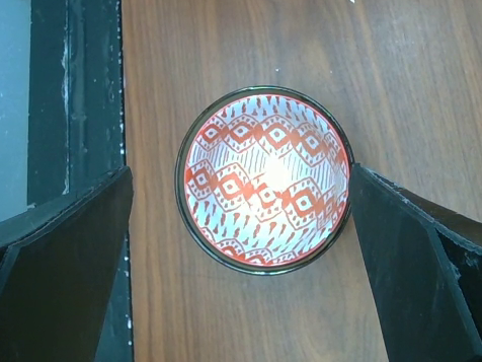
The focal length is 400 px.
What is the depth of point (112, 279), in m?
0.128
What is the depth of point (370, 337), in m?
0.299
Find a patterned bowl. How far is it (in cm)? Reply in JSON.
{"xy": [265, 161], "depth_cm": 32.3}
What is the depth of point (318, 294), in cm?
31.5
